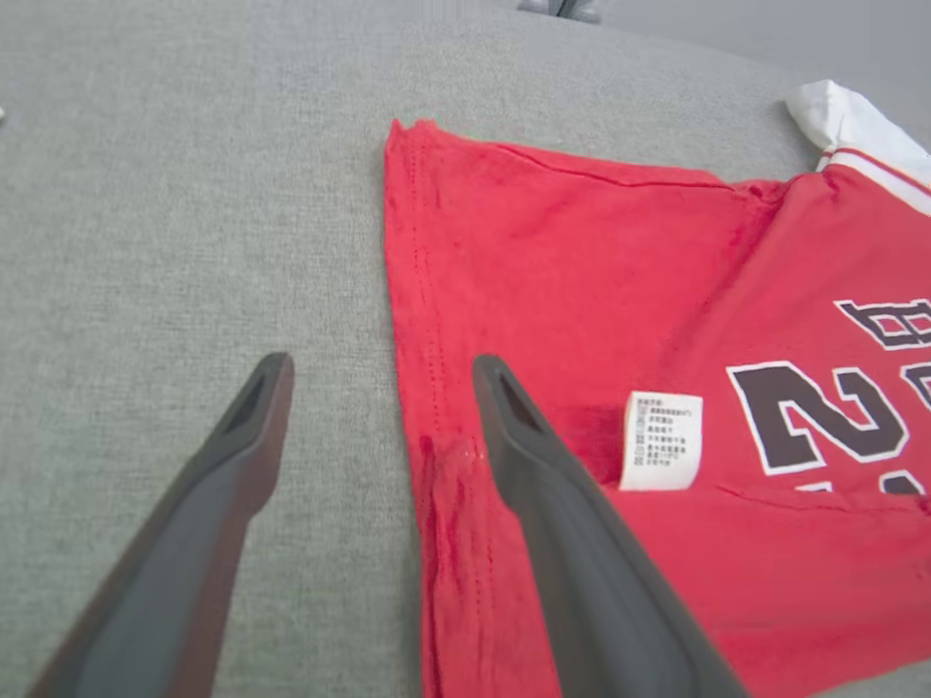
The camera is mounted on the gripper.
Which direction in the image, down or up, should the red garment at (639,277) be moved toward the label?
Answer:
Down
Does the label have a width smaller than 4 cm? Answer yes or no.
Answer:
Yes
Right or left? Which way must the label be moved for it to appear horizontally centred in the photo?
Answer:
Left
